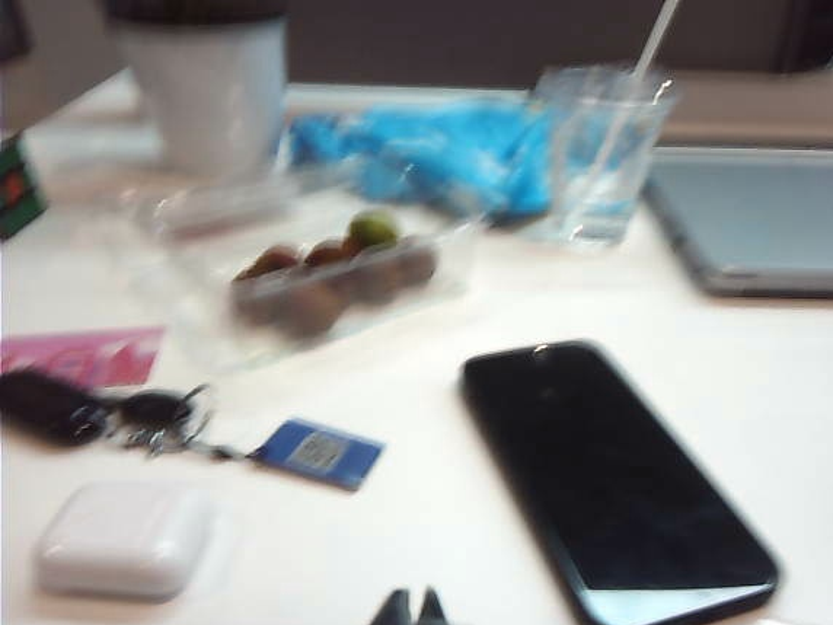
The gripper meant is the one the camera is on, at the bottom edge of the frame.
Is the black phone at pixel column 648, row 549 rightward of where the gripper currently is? Yes.
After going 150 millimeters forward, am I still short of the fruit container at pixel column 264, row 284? Yes.
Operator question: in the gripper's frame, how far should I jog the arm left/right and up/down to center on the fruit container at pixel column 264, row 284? 95 millimeters to the left and 46 millimeters down.
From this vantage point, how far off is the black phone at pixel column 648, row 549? ~250 millimeters.
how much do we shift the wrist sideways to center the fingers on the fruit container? 95 millimeters to the left.
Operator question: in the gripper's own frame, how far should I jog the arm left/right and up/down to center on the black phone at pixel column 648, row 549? 72 millimeters to the right and 108 millimeters down.
